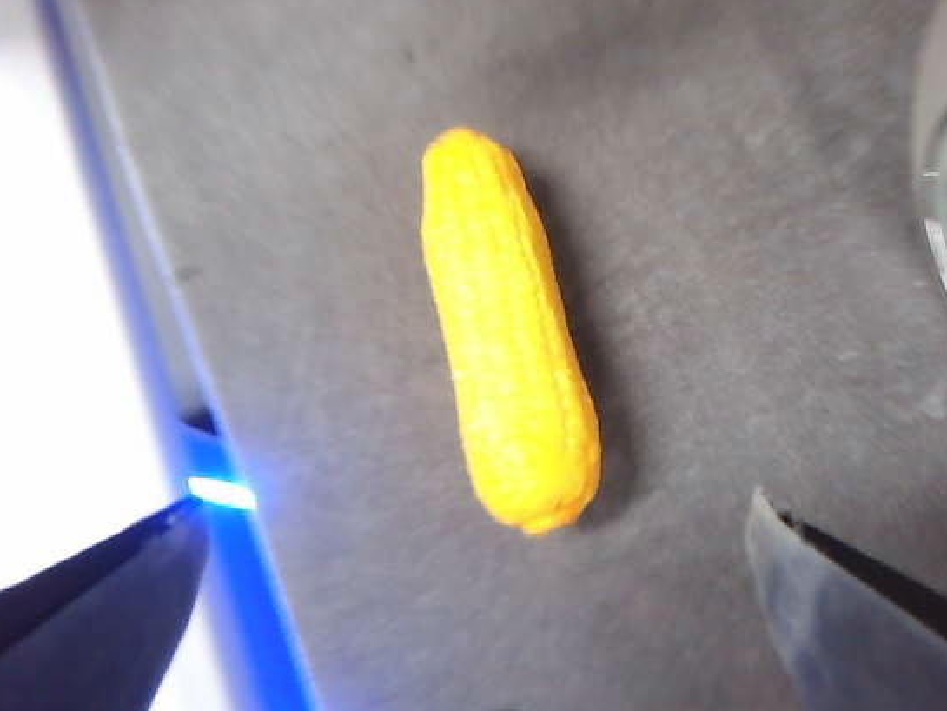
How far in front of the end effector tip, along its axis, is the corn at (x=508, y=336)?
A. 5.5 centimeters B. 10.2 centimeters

B.

